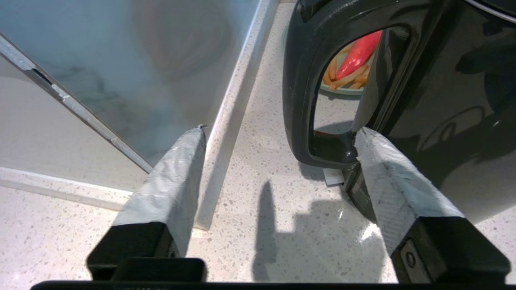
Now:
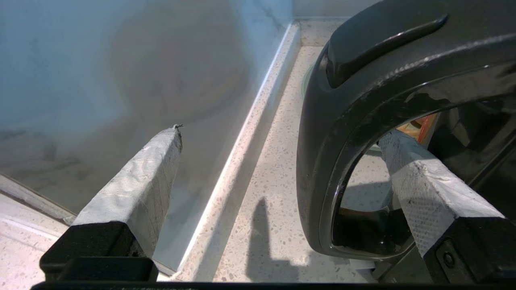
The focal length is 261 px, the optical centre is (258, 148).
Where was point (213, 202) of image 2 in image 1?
[212, 142]
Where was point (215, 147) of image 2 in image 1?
[210, 95]
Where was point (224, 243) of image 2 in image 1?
[223, 177]
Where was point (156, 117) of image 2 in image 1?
[165, 65]
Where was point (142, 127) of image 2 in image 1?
[156, 73]
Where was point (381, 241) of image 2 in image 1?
[347, 154]
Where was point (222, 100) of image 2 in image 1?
[213, 53]
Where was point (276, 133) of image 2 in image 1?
[260, 85]
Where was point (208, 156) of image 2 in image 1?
[205, 103]
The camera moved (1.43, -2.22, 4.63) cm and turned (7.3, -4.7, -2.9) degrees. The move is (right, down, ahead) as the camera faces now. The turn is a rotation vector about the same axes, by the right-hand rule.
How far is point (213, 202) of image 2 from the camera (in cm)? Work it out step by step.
In image 1: (212, 142)
Lens distortion: small
Without the rotation = (212, 142) rotated by (-7.3, 4.7, 2.9) degrees = (233, 173)
Shift in y = 173 - 202 = -29 px
Pixels from centre = 173 - 148 = 25 px
Depth = (focal length * move down - pixels from centre * move ahead) / shift = (261 * (-2.22) - 25 * 4.63) / (-29) = (-579.42 - 115.75) / (-29) = -695.17 / (-29) = 24.0 cm
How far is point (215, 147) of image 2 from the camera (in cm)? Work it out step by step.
In image 1: (210, 95)
Lens distortion: small
Without the rotation = (210, 95) rotated by (-7.3, 4.7, 2.9) degrees = (234, 128)
Shift in x = 234 - 215 = 19 px
Pixels from centre = 234 - 258 = -24 px
Depth = (focal length * move right - pixels from centre * move ahead) / shift = (261 * 1.43 - (-24) * 4.63) / 19 = (373.23 - (-111.12)) / 19 = 484.35 / 19 = 25.5 cm
